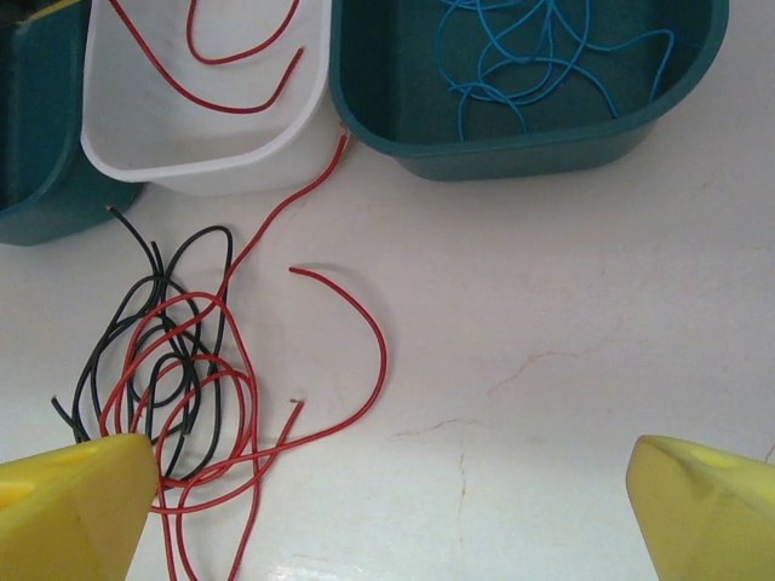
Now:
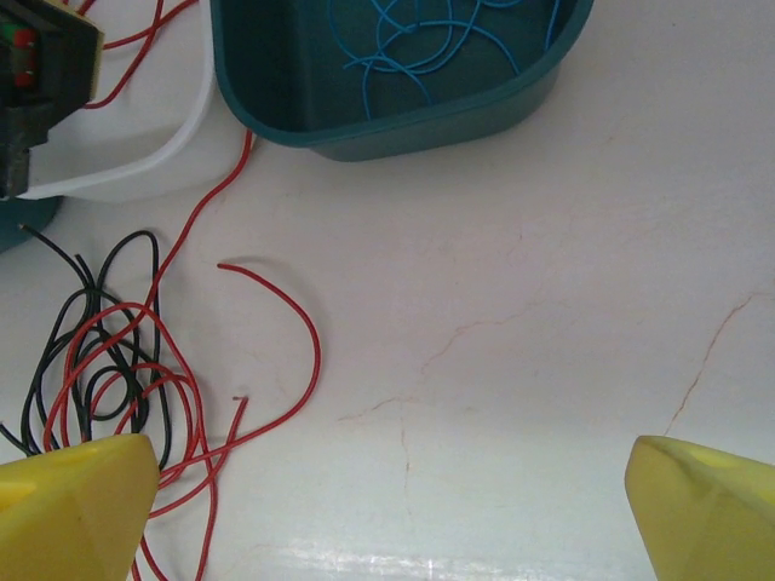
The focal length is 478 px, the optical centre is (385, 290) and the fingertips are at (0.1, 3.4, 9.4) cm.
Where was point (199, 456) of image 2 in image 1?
[247, 455]
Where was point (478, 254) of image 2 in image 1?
[558, 284]
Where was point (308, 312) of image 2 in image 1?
[379, 323]
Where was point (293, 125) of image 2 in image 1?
[390, 136]
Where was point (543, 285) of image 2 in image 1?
[623, 321]
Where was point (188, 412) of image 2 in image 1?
[242, 409]
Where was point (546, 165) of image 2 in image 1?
[637, 205]
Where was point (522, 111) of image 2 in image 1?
[617, 151]
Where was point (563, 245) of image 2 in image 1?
[647, 284]
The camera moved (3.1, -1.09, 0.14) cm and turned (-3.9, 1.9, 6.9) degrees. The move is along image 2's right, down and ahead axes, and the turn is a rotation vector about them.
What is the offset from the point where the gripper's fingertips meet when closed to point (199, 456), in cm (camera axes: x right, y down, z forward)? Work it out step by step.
In image 1: (247, 455)
Lens distortion: small
Corrected for the turn = (247, 455) rotated by (3.9, -1.9, -6.9) degrees = (252, 437)
Disparity in x = 252 - 199 = 53 px
Pixels from centre = 252 - 385 = -133 px
Depth = (focal length × move right - pixels from centre × move ahead) / disparity = (478 × 3.1 - (-133) × 0.14) / 53 = (1481.8 - (-18.62)) / 53 = 1500.42 / 53 = 28.3 cm
Right of the camera ≈ -11.1 cm
Down from the camera ≈ 10.0 cm
From the fingertips = (right, down, depth) - fingertips = (-11.1, 10.0, 28.3) - (0.1, 3.4, 9.4) = (-11.2, 6.6, 18.9) cm
Between the fingers? no
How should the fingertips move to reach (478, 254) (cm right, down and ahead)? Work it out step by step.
In image 1: (558, 284)
Lens distortion: small
Corrected for the turn = (558, 284) rotated by (3.9, -1.9, -6.9) degrees = (537, 232)
Disparity in x = 537 - 478 = 59 px
Pixels from centre = 537 - 385 = 152 px
Depth = (focal length × move right - pixels from centre × move ahead) / disparity = (478 × 3.1 - 152 × 0.14) / 59 = (1481.8 - 21.28) / 59 = 1460.52 / 59 = 24.8 cm
Right of the camera = (x - centre x) × depth / focal length = (478 - 385) × 24.8 / 478 = 4.8 cm
Down from the camera = (y - centre y) × depth / focal length = (254 - 290) × 24.8 / 478 = -1.9 cm
From the fingertips = (right, down, depth) - fingertips = (4.8, -1.9, 24.8) - (0.1, 3.4, 9.4) = (4.7, -5.3, 15.4) cm
Between the fingers? no
